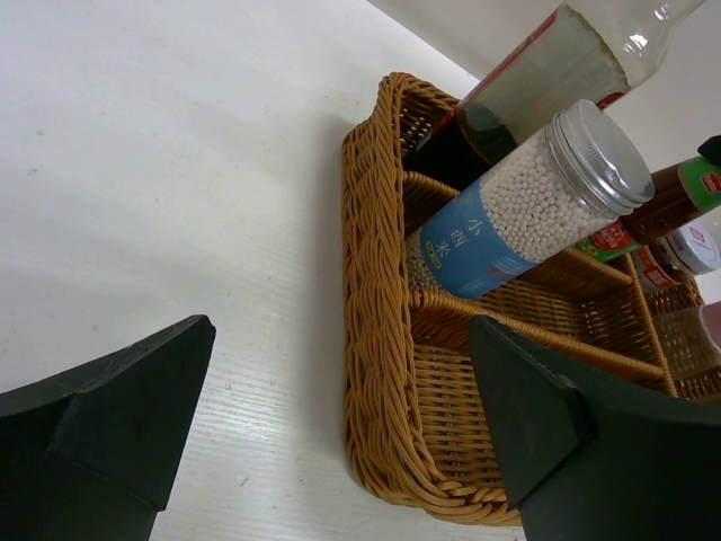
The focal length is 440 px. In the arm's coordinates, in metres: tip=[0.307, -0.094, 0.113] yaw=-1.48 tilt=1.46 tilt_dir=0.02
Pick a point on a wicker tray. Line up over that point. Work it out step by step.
Wicker tray: pixel (419, 448)
Going straight down, the gripper lands at: (237, 398)
Gap right in the image: about 0.064 m
Gap up in the image: about -0.028 m
Image right, in the arm's axes = (cos(yaw), sin(yaw)) = (cos(-1.48), sin(-1.48)) = (0.091, -0.996)
Image up, in the arm's axes = (-sin(yaw), cos(yaw)) = (0.996, 0.091)
Move = gap right * image right + gap up * image up = 0.064 * (0.091, -0.996) + (-0.028) * (0.996, 0.091) = (-0.022, -0.066) m
Target = tip + move = (0.307, -0.094) + (-0.022, -0.066) = (0.285, -0.160) m
Distance to move = sqrt((-0.022)^2 + (-0.066)^2) = 0.070 m
Lined up before the move (within 0.02 m)? 0.070 >= 0.02, so no
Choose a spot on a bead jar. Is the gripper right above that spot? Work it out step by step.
Bead jar: pixel (577, 177)
Going straight down, the gripper lands at: (237, 398)
Gap right in the image: about 0.092 m
Gap up in the image: about 0.076 m
Image right, in the arm's axes = (cos(yaw), sin(yaw)) = (cos(-1.48), sin(-1.48)) = (0.091, -0.996)
Image up, in the arm's axes = (-sin(yaw), cos(yaw)) = (0.996, 0.091)
Move = gap right * image right + gap up * image up = 0.092 * (0.091, -0.996) + 0.076 * (0.996, 0.091) = (0.084, -0.085) m
Target = tip + move = (0.307, -0.094) + (0.084, -0.085) = (0.391, -0.179) m
Distance to move = sqrt(0.084^2 + (-0.085)^2) = 0.120 m
Lined up (within 0.02 m)? 0.120 >= 0.02, so no
